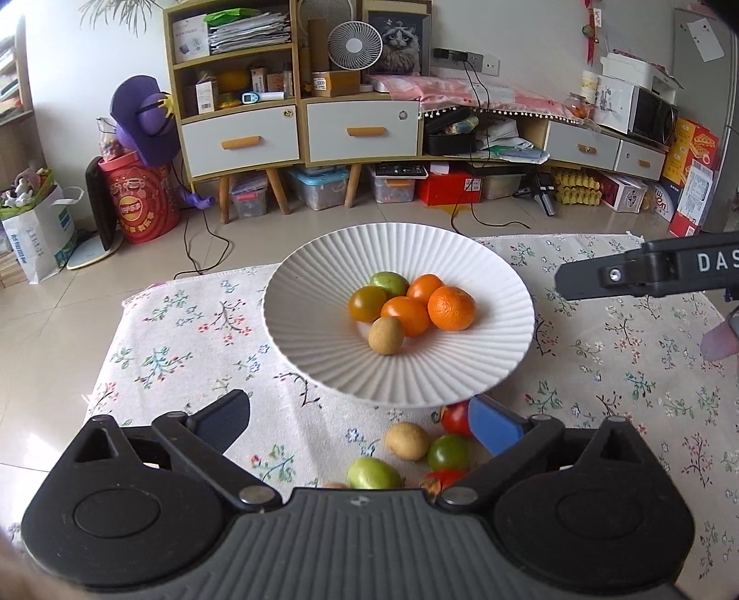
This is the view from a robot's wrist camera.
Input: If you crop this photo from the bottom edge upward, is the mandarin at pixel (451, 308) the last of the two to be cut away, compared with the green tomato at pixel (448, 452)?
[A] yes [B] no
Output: A
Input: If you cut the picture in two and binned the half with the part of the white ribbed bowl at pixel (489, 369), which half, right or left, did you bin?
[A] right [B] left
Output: A
